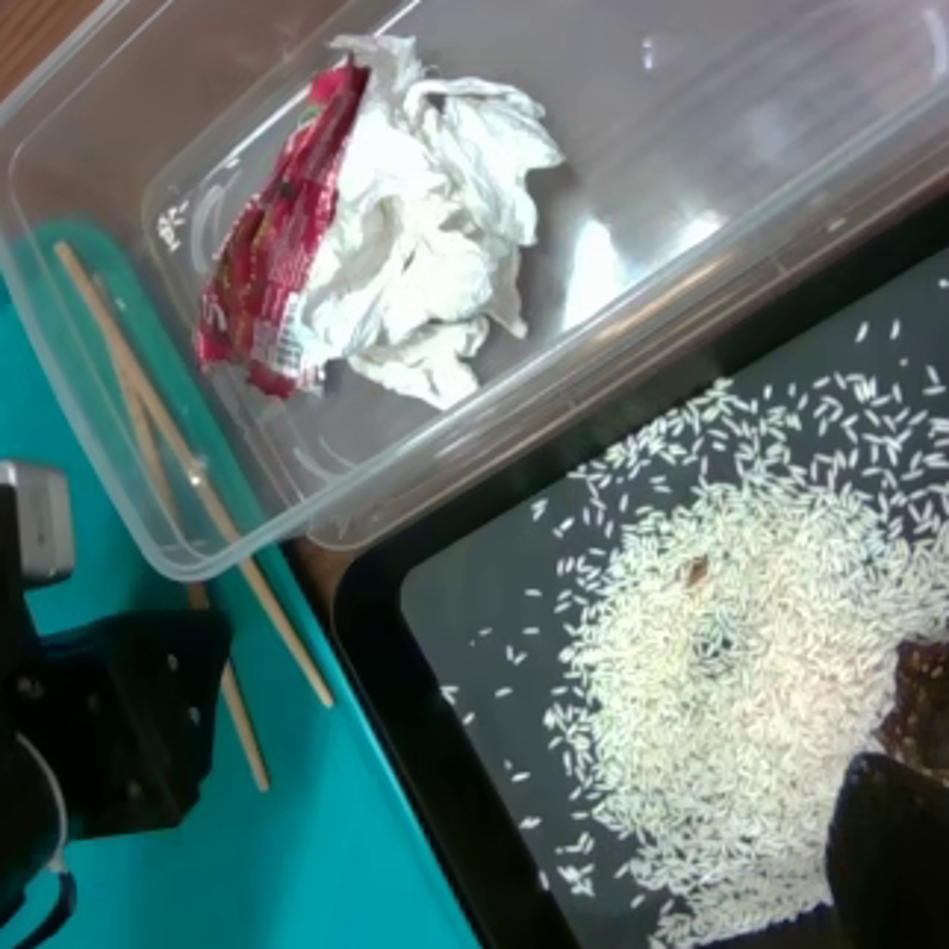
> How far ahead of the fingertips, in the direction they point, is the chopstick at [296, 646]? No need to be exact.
10in
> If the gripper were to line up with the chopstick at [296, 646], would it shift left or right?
left
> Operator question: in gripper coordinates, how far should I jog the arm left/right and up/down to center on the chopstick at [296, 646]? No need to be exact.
left: 1in and down: 6in
